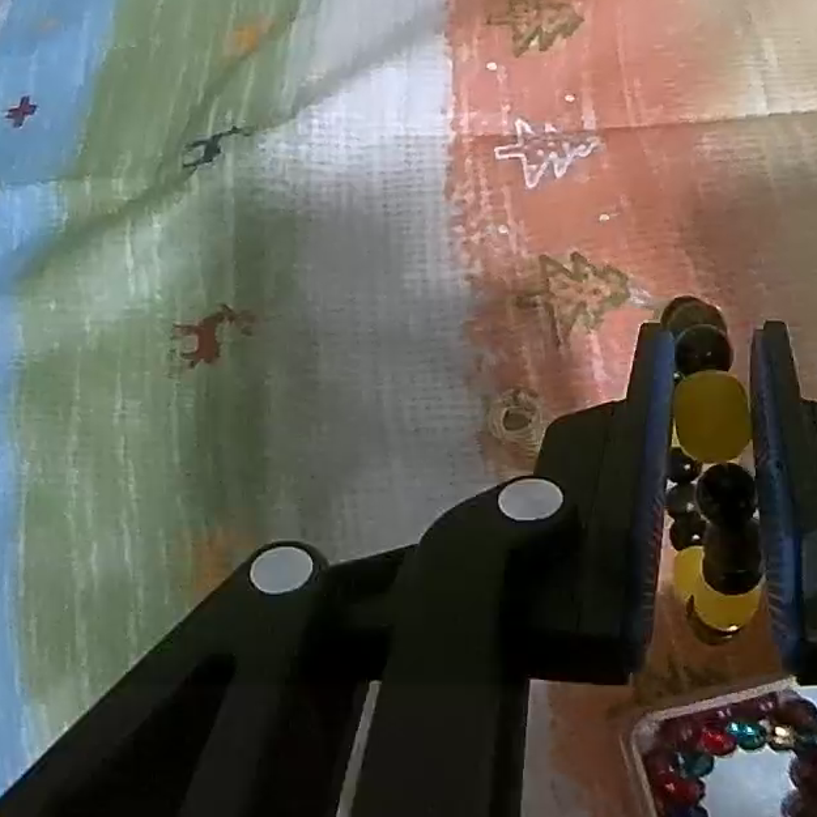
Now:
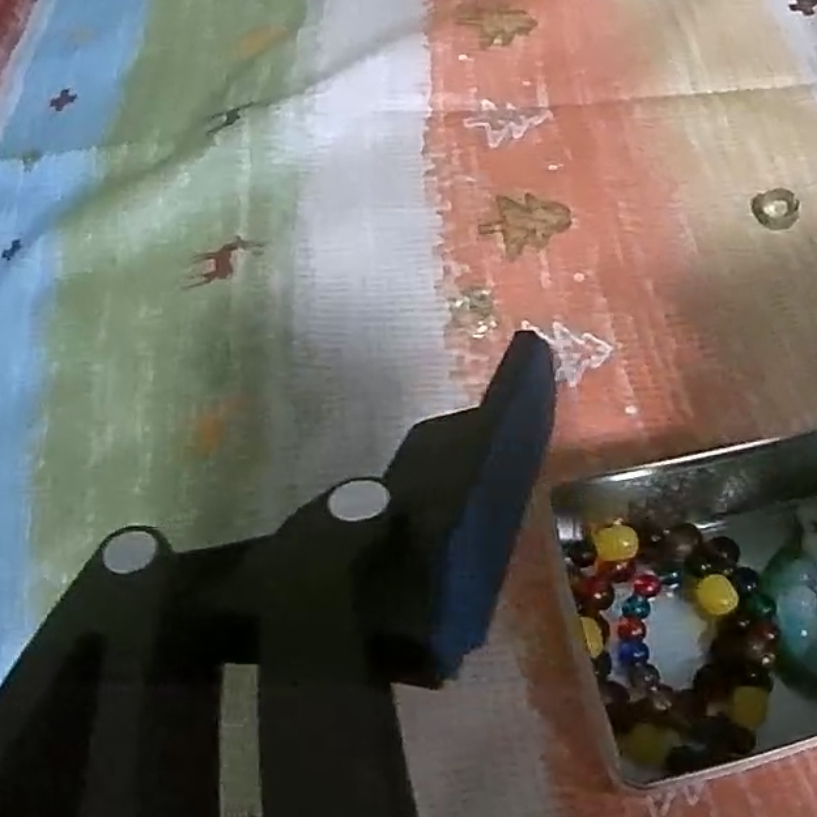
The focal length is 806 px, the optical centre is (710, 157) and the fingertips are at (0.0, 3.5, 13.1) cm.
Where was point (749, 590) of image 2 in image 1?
out of view
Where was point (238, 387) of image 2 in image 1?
[236, 515]
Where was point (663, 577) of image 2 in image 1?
[737, 735]
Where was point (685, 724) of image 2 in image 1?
out of view
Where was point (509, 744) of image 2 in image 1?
out of view
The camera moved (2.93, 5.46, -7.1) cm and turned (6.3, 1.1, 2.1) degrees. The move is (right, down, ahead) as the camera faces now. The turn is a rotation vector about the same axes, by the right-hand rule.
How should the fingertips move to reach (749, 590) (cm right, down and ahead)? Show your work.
In image 1: out of view, so can't triangulate
Depth by eye: about 24.0 cm
Right of the camera: about 1.3 cm
Down from the camera: about 14.4 cm
Offset = (right, down, depth) - fingertips = (1.3, 14.4, 24.0) - (0.0, 3.5, 13.1) = (1.3, 10.9, 10.9) cm
Would closing now pinch that exact spot? no
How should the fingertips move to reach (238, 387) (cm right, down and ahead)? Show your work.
In image 1: (236, 515)
Lens distortion: too large to triangulate
Depth by eye: about 26.6 cm
Right of the camera: about -18.4 cm
Down from the camera: about 9.0 cm
Offset = (right, down, depth) - fingertips = (-18.4, 9.0, 26.6) - (0.0, 3.5, 13.1) = (-18.4, 5.5, 13.5) cm
Would closing now pinch that exact spot? no
